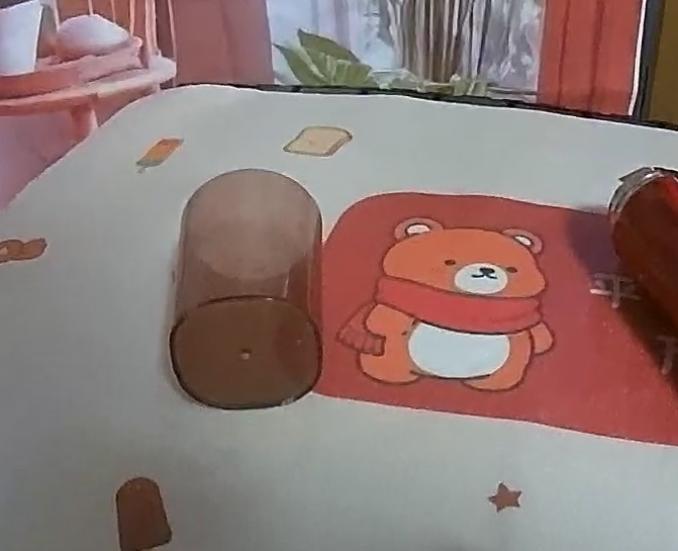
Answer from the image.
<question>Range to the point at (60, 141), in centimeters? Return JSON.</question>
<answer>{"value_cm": 86.0}</answer>
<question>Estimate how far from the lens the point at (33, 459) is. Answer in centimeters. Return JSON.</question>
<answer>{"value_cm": 30.5}</answer>
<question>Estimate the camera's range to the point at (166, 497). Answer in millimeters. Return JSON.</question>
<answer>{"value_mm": 283}</answer>
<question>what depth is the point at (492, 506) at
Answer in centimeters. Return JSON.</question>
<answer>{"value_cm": 26.7}</answer>
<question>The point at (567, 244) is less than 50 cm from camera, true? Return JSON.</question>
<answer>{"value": true}</answer>
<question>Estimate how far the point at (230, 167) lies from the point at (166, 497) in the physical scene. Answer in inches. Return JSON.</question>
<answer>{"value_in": 10.9}</answer>
